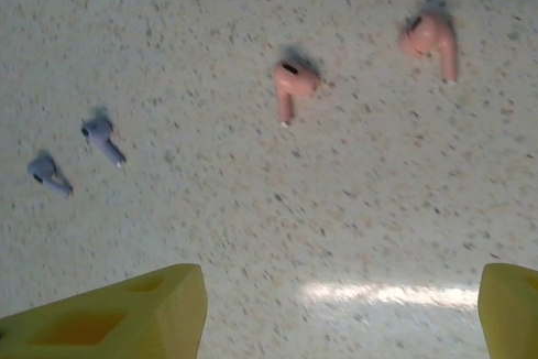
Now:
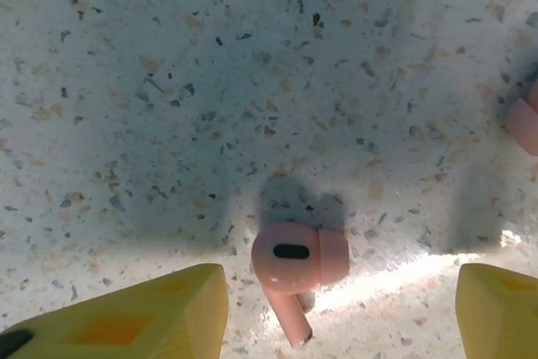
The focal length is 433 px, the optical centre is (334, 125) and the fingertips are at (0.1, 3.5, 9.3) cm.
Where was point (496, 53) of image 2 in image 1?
[405, 7]
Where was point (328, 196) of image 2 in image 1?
[317, 59]
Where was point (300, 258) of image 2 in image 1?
[294, 73]
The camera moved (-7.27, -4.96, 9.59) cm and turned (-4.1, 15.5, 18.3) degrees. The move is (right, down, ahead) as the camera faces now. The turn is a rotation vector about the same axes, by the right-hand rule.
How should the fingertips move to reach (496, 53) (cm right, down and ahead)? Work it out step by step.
Match in image 1: (405, 7)
Lens distortion: small
Without the rotation = (405, 7) rotated by (4.1, -15.5, -18.3) degrees = (242, -25)
Shift in x = 242 − 496 = -254 px
Pixels from centre = 242 − 334 = -92 px
Depth = (focal length × move right − pixels from centre × move ahead) ÷ shift = (433 × (-7.27) − (-92) × 9.59) ÷ (-254) = (-3147.91 − (-882.28)) ÷ (-254) = -2265.63 ÷ (-254) = 8.9 cm
Right of the camera = (x − centre x) × depth ÷ focal length = (496 − 334) × 8.9 ÷ 433 = 3.3 cm
Down from the camera = (y − centre y) × depth ÷ focal length = (53 − 125) × 8.9 ÷ 433 = -1.5 cm
Offset = (right, down, depth) − fingertips = (3.3, -1.5, 8.9) − (0.1, 3.5, 9.3) = (3.2, -5.0, -0.4) cm
Between the fingers? no
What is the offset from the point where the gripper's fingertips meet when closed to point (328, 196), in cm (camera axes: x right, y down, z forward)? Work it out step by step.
Match in image 1: (317, 59)
Lens distortion: small
Without the rotation = (317, 59) rotated by (4.1, -15.5, -18.3) degrees = (169, 51)
Shift in x = 169 − 328 = -159 px
Pixels from centre = 169 − 334 = -165 px
Depth = (focal length × move right − pixels from centre × move ahead) ÷ shift = (433 × (-7.27) − (-165) × 9.59) ÷ (-159) = (-3147.91 − (-1582.35)) ÷ (-159) = -1565.56 ÷ (-159) = 9.8 cm
Right of the camera = (x − centre x) × depth ÷ focal length = (328 − 334) × 9.8 ÷ 433 = -0.1 cm
Down from the camera = (y − centre y) × depth ÷ focal length = (196 − 125) × 9.8 ÷ 433 = 1.6 cm
Offset = (right, down, depth) − fingertips = (-0.1, 1.6, 9.8) − (0.1, 3.5, 9.3) = (-0.2, -1.9, 0.5) cm
Between the fingers? maybe
